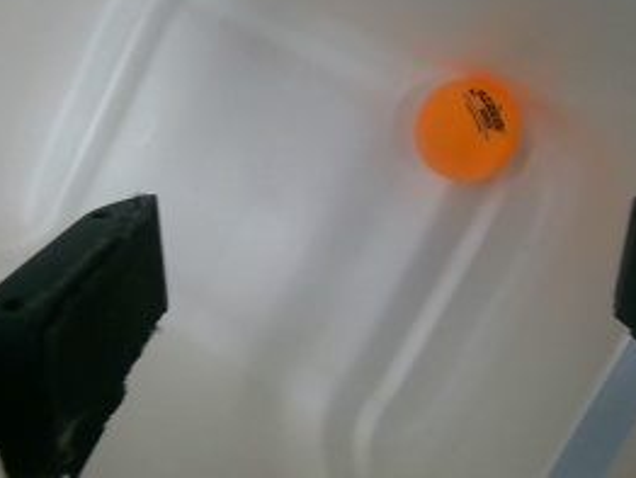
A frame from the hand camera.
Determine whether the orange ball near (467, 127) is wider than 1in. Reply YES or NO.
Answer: YES
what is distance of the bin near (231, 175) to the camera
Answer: 9.8in
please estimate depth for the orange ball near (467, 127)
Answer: 8.8in
